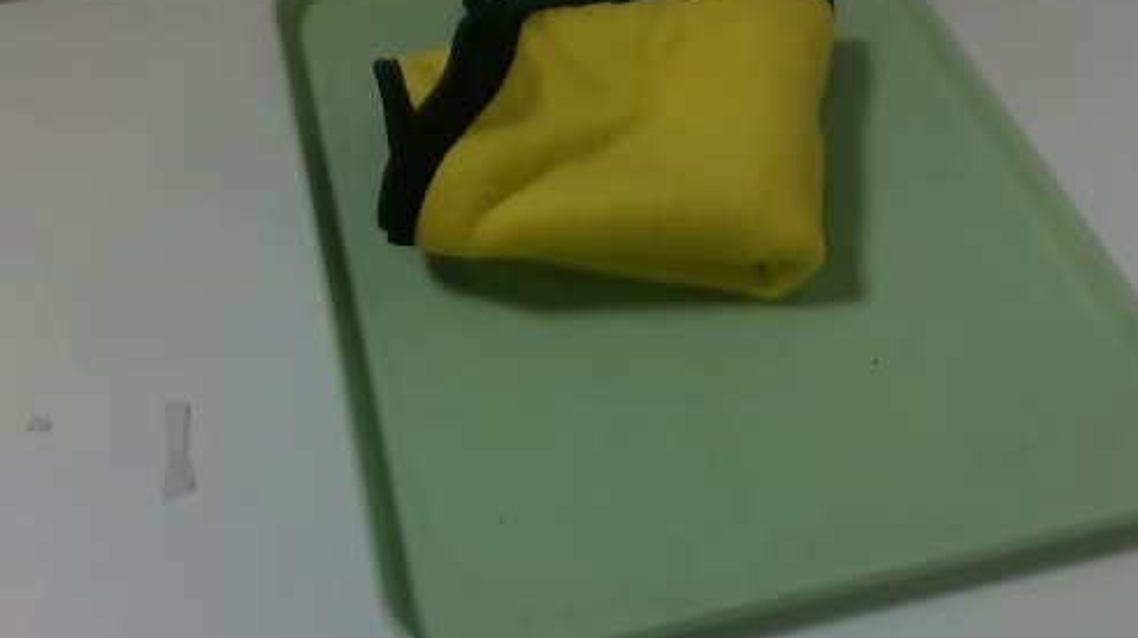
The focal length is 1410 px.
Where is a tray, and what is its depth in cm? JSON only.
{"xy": [609, 465], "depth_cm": 45.8}
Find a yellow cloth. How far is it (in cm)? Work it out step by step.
Location: (644, 145)
Endpoints: (490, 101), (819, 145)
Size in the image = √((819 - 490)² + (145 - 101)²) = 332 px
Real size ≈ 11.9 cm
Depth = focal length · real size / size in the image = 1410 · 11.9 / 332 = 50.5 cm
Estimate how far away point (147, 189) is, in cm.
55.5
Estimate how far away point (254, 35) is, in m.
0.613
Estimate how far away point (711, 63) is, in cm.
52.2
